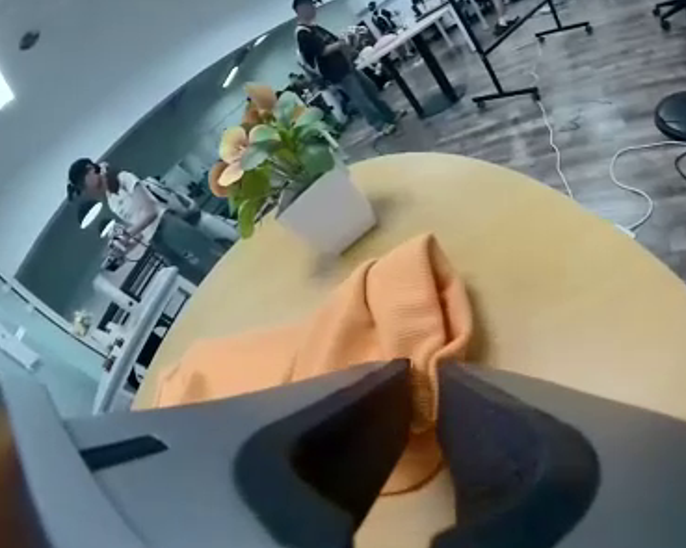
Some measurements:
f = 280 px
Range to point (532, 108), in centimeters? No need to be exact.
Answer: It's roughly 125 cm from the lens.
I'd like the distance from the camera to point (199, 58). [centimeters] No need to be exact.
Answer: It's 327 cm away.
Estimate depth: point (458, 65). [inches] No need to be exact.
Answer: The depth is 96 in.
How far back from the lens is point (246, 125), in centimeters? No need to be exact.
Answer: About 21 cm.
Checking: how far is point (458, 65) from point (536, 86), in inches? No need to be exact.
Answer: Looks like 62 in.
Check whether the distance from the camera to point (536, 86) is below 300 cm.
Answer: Yes
